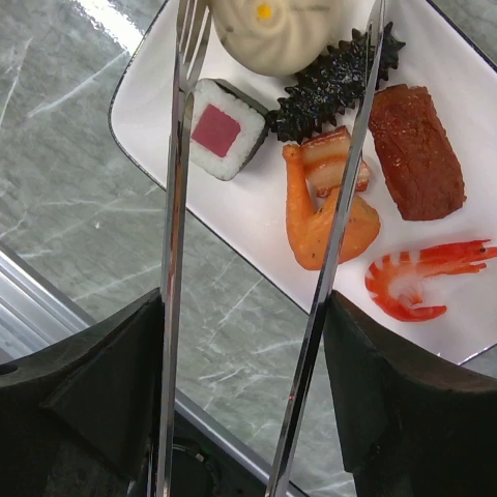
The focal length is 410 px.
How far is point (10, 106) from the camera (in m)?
0.27
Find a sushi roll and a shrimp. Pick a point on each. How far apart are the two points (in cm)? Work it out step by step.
Sushi roll: pixel (229, 128), depth: about 20.9 cm
Shrimp: pixel (455, 258), depth: about 22.1 cm
Offset across the image: about 13.9 cm
Depth offset = 22.1 - 20.9 = 1.2 cm
Distance = sqrt(offset across the image^2 + depth offset^2) = sqrt(13.9^2 + 1.2^2) = 14.0 cm
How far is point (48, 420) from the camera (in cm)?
6.4
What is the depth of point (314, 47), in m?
0.18
